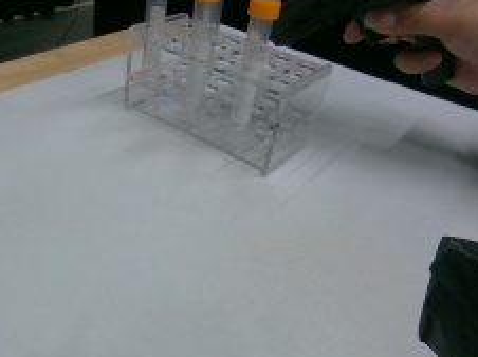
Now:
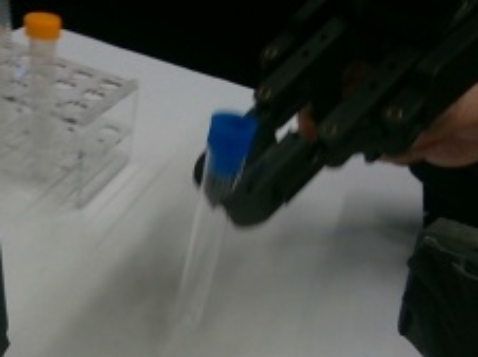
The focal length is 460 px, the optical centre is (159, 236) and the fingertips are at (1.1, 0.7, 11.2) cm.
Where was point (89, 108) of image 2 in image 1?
[290, 84]
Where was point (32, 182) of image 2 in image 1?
[224, 148]
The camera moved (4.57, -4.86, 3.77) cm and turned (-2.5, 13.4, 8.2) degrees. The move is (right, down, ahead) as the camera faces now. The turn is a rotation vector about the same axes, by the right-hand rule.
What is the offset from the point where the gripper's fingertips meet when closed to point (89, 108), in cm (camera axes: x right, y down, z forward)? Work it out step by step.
Match in image 1: (290, 84)
Lens distortion: small
Corrected for the turn = (290, 84) rotated by (2.5, -13.4, -8.2) degrees = (157, 57)
Disparity in x = 157 - 89 = 68 px
Pixels from centre = 157 - 159 = -2 px
Depth = (focal length · move right - pixels from centre · move ahead) / disparity = (460 · 4.57 - (-2) · 3.77) / 68 = (2102.2 - (-7.54)) / 68 = 2109.74 / 68 = 31.0 cm
Right of the camera = (x - centre x) · depth / focal length = (89 - 159) · 31.0 / 460 = -4.7 cm
Down from the camera = (y - centre y) · depth / focal length = (108 - 236) · 31.0 / 460 = -8.6 cm
Offset = (right, down, depth) - fingertips = (-4.7, -8.6, 31.0) - (1.1, 0.7, 11.2) = (-5.8, -9.3, 19.8) cm
Between the fingers? no
